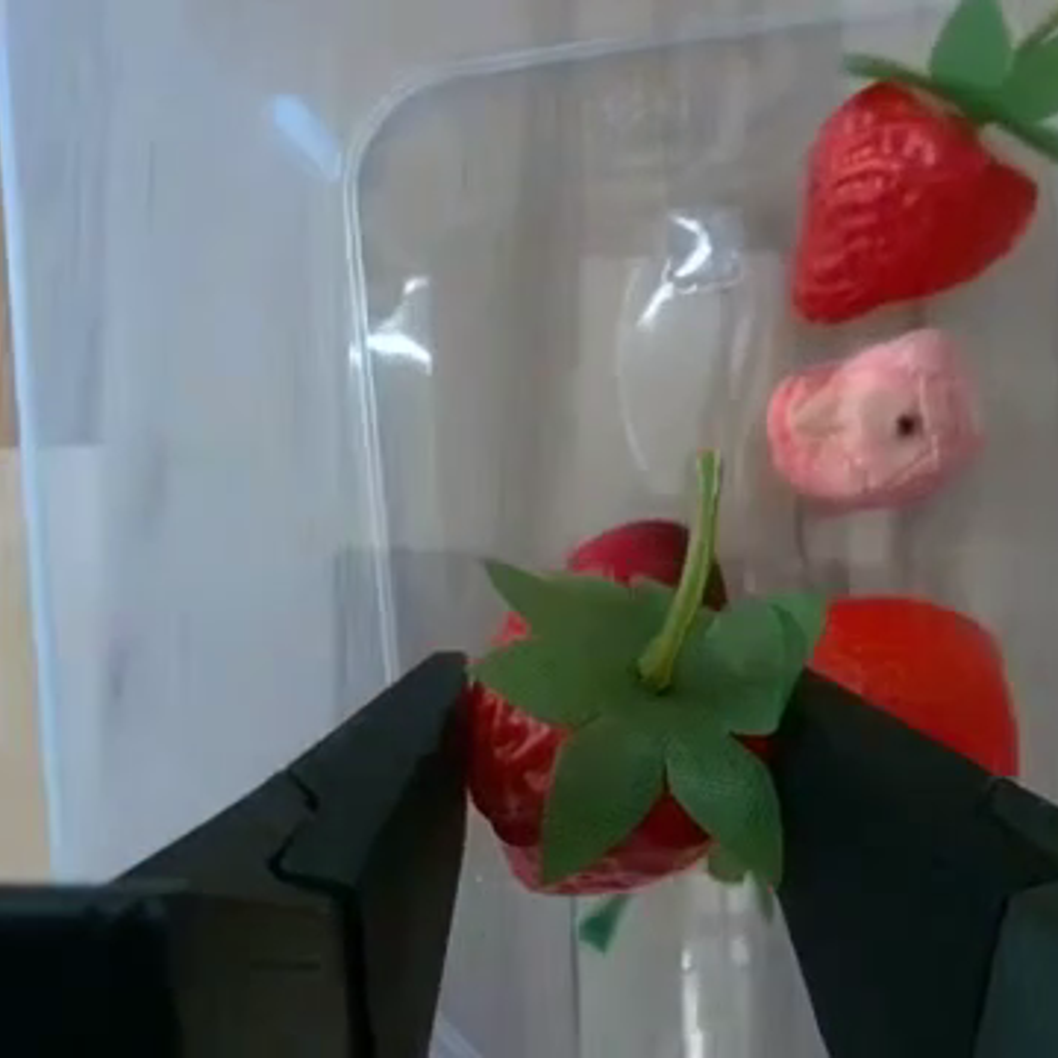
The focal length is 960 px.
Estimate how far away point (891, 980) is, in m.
0.073
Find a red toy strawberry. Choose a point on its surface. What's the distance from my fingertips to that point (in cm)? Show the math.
Where the fingertips would meet: at (627, 704), depth ≈ 11.0 cm
Red toy strawberry: at (633, 686), depth ≈ 9.8 cm
Ahead = object depth - fingertip depth = 9.8 - 11.0 = -1.2 cm
Right of the fingertips ≈ 0.0 cm
Down from the fingertips ≈ -0.4 cm
Distance = √(ahead² + right² + down²) = √((-1.2)² + 0.0² + (-0.4)²) = 1.3 cm
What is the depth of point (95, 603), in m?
0.169
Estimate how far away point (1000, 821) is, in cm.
6.8
